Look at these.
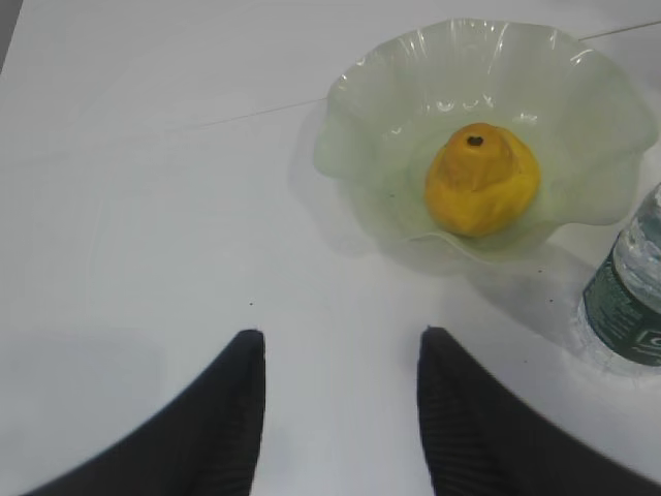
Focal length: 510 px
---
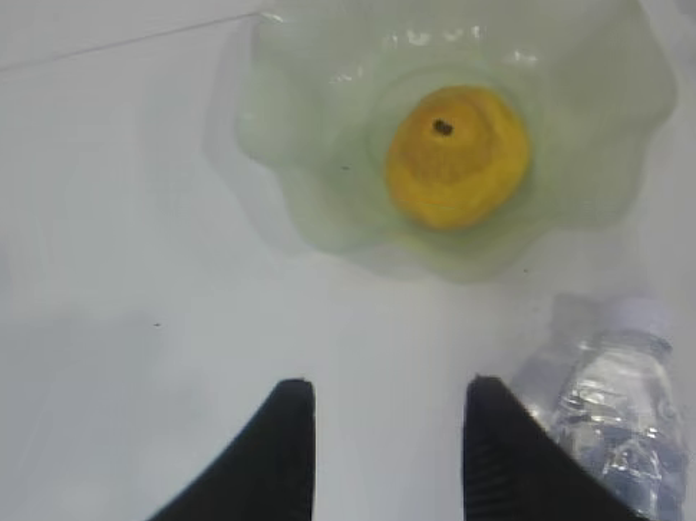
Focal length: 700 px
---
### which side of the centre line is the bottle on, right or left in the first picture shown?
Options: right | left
right

